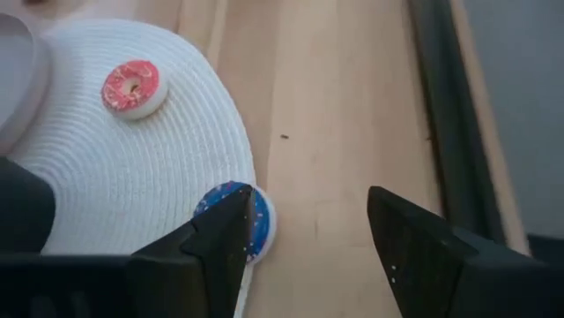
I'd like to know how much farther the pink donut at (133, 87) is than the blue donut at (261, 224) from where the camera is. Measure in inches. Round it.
2 in.
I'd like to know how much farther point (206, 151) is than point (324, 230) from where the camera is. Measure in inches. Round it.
1 in.
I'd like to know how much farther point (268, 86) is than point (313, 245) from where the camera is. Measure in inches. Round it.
2 in.
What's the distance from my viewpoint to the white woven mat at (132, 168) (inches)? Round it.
8 in.
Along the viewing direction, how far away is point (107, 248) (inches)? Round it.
7 in.
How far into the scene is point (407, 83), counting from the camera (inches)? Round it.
8 in.
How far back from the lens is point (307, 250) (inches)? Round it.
6 in.
